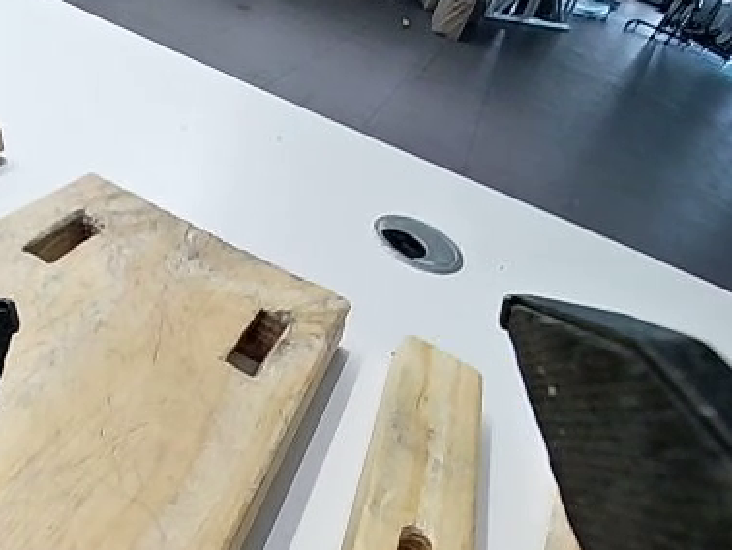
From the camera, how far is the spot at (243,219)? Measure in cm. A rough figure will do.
approximately 32 cm
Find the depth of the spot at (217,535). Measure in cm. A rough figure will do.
approximately 15 cm
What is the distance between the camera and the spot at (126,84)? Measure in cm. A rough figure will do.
approximately 40 cm
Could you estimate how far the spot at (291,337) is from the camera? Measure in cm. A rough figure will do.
approximately 22 cm
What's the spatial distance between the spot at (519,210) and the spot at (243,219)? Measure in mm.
approximately 229 mm
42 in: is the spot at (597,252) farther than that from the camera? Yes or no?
no
